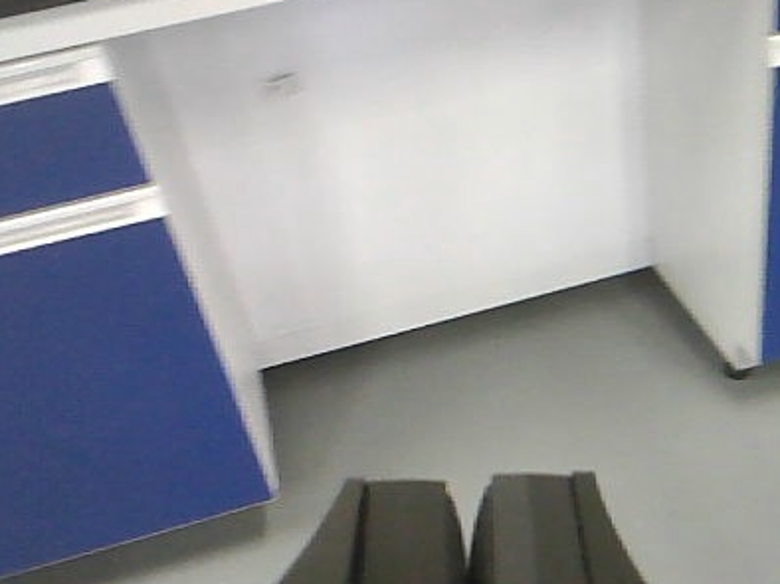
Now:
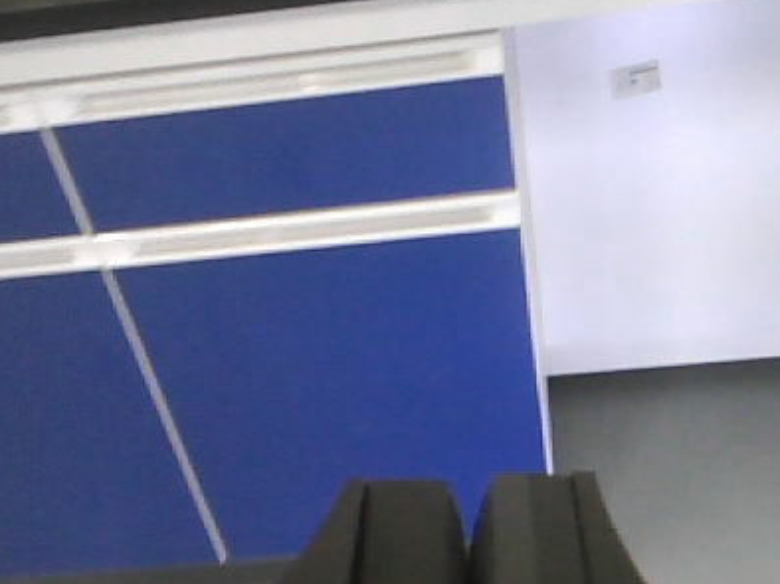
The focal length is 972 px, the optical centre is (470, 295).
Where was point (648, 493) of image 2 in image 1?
[358, 453]
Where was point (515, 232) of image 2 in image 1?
[162, 222]
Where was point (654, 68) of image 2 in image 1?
[293, 73]
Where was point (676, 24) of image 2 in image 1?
[302, 31]
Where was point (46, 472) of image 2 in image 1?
out of view
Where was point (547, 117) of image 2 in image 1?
[204, 127]
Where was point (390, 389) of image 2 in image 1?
[77, 391]
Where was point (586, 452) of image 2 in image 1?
[301, 430]
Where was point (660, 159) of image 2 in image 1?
[317, 153]
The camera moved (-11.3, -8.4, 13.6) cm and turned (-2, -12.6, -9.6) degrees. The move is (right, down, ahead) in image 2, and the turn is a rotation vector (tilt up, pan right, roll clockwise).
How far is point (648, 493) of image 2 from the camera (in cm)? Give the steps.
Match in image 1: (358, 453)
Lens distortion: small
With the camera's turn undone = (358, 453) rotated by (2, 12.6, 9.6) degrees = (550, 415)
Shift in x = 550 - 648 = -98 px
Pixels from centre = 550 - 470 = 80 px
Depth = (focal length * move right - pixels from centre * move ahead) / shift = (972 * (-11.3) - 80 * 13.6) / (-98) = (-10983.6 - 1088) / (-98) = -12071.6 / (-98) = 123.2 cm
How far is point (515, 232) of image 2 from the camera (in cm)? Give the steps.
Match in image 1: (162, 222)
Lens distortion: small
With the camera's turn undone = (162, 222) rotated by (2, 12.6, 9.6) degrees = (402, 161)
Shift in x = 402 - 515 = -113 px
Pixels from centre = 402 - 470 = -68 px
Depth = (focal length * move right - pixels from centre * move ahead) / shift = (972 * (-11.3) - (-68) * 13.6) / (-113) = (-10983.6 - (-924.8)) / (-113) = -10058.8 / (-113) = 89.0 cm
